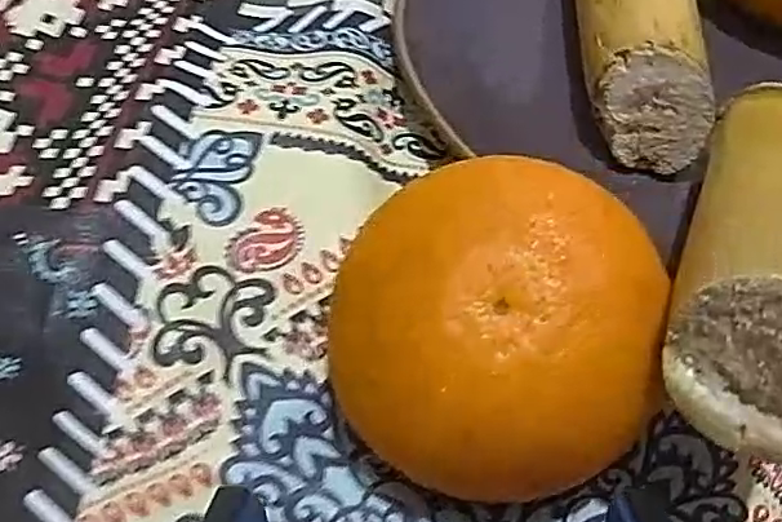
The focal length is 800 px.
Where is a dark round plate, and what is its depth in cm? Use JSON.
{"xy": [485, 10], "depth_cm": 22.1}
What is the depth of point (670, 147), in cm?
19.6
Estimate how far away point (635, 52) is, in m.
0.183
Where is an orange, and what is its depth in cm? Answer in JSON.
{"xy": [500, 302], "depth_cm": 12.6}
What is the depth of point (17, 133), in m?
0.174
